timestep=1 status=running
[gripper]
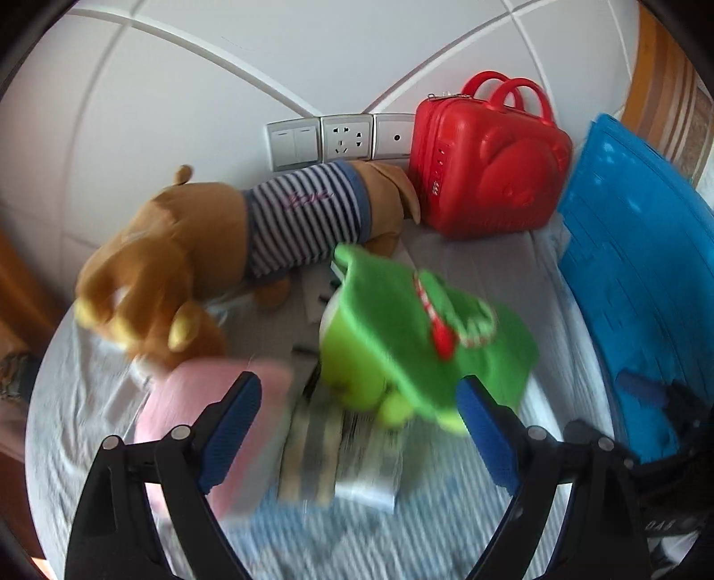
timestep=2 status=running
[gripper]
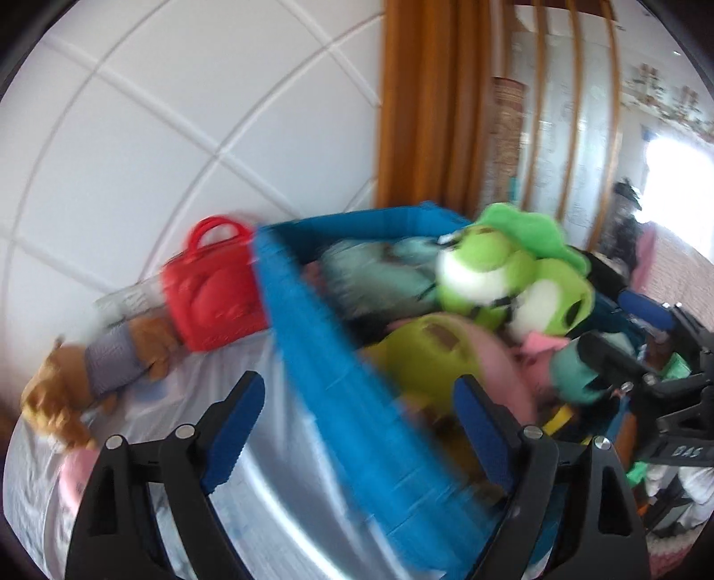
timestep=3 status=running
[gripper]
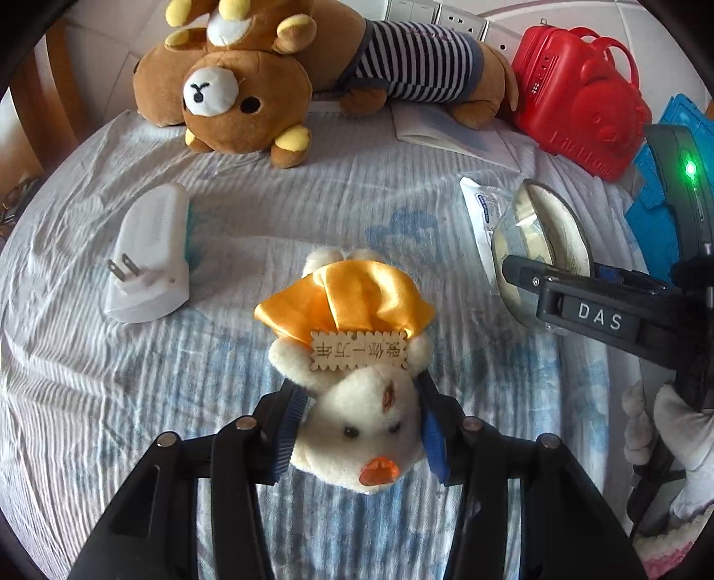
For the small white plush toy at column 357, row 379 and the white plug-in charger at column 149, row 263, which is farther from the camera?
Farther: the white plug-in charger
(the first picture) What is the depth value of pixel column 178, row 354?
Roughly 20.7 centimeters.
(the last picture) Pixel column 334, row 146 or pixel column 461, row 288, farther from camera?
Pixel column 334, row 146 is further.
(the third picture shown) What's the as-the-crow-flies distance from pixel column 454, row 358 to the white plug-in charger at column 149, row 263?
Close to 19.9 centimeters.
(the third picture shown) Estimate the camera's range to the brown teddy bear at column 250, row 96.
About 14.7 centimeters from the camera.
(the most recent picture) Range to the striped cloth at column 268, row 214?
Roughly 19.2 centimeters.
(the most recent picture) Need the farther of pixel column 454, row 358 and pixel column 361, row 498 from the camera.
It's pixel column 454, row 358.
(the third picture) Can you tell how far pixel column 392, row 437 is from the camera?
Close to 8.4 centimeters.
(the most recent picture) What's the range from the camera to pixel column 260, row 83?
Roughly 14.2 centimeters.
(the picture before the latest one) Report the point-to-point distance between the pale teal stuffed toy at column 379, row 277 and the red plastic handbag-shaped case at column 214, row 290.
Roughly 35.0 centimeters.
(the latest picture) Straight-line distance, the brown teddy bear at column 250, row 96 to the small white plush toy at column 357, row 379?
Roughly 20.0 centimeters in a straight line.
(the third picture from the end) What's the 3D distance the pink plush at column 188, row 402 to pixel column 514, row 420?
Just about 17.6 centimeters.
